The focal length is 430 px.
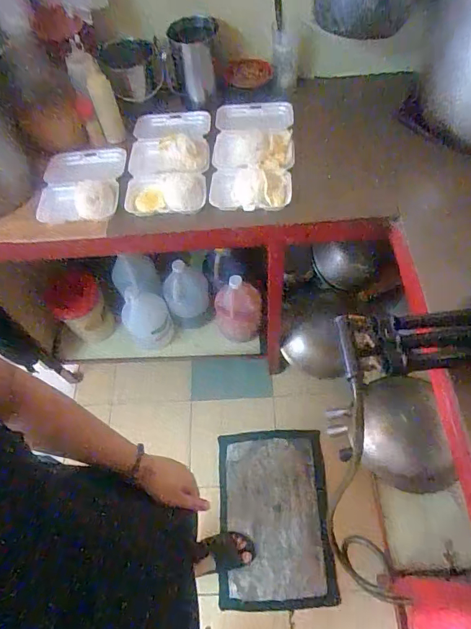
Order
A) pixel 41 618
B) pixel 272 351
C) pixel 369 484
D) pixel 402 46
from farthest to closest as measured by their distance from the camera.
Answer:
pixel 272 351 > pixel 369 484 > pixel 402 46 > pixel 41 618

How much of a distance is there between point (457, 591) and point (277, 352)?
829 mm

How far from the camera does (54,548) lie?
541 millimetres

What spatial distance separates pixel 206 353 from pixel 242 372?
152mm

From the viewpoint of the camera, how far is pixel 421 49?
0.886 m

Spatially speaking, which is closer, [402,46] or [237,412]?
[402,46]

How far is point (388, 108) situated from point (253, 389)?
1002 mm

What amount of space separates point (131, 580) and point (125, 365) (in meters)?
1.091

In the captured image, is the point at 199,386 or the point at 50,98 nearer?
the point at 50,98

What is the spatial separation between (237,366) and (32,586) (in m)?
1.100

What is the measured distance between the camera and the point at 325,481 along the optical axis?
4.518 ft

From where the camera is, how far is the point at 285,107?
1058 millimetres

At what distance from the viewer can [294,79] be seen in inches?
48.75

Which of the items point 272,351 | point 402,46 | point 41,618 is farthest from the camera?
point 272,351

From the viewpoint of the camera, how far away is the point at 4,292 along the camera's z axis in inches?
54.29

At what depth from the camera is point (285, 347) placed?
1506 mm

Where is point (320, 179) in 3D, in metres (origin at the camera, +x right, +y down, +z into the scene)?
(0.281, -0.444, 1.407)

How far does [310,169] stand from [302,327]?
0.532 meters

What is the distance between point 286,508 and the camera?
1.388 m

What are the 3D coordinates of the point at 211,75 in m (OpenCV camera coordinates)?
(-0.060, -0.599, 1.073)

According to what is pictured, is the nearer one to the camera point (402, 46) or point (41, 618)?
point (41, 618)

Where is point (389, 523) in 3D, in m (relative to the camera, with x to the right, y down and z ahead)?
(0.458, 0.622, 1.270)

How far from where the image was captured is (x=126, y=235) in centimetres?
94.3
